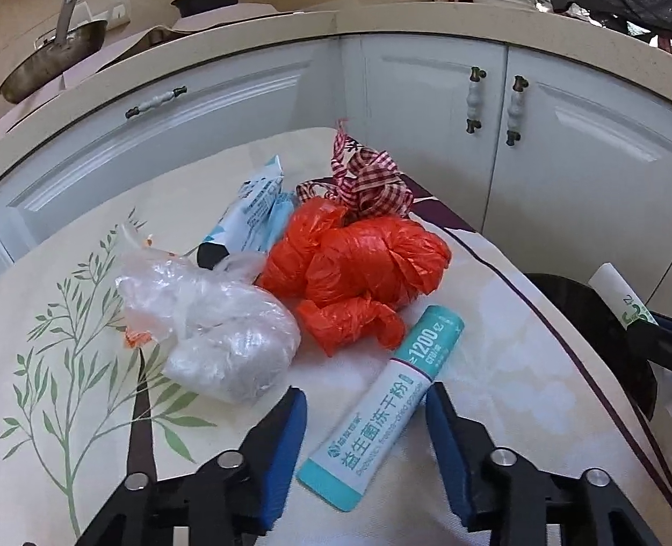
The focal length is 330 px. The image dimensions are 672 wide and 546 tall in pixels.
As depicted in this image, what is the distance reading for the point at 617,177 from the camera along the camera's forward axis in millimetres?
324

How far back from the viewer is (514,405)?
0.361 feet

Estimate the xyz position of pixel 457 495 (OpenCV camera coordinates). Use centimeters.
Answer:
(2.9, 5.4, 6.3)

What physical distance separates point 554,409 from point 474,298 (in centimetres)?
6.8

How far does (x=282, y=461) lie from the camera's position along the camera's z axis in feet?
0.26

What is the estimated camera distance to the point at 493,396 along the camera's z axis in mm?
115

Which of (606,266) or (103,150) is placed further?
(103,150)

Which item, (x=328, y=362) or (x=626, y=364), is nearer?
(x=328, y=362)

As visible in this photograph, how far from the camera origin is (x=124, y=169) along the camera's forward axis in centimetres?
50.4

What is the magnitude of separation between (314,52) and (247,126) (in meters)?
0.22

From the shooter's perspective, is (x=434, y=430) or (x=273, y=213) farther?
(x=273, y=213)

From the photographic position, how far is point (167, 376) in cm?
11.5

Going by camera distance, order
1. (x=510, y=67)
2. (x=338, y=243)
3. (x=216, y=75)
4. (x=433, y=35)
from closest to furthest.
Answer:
(x=338, y=243) < (x=510, y=67) < (x=433, y=35) < (x=216, y=75)

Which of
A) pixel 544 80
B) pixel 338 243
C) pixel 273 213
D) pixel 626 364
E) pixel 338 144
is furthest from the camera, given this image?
pixel 544 80

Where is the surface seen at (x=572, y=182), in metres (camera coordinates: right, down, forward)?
(0.352, -0.151, 0.395)

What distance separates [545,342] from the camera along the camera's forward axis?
129 mm

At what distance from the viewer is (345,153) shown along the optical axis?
0.15m

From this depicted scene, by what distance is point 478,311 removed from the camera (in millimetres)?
148

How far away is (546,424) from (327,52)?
0.77 metres

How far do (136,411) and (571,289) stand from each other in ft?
1.65

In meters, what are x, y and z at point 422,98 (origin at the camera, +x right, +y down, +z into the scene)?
(0.155, -0.340, 0.555)

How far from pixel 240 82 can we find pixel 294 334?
2.043ft

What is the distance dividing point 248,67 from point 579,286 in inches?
27.32
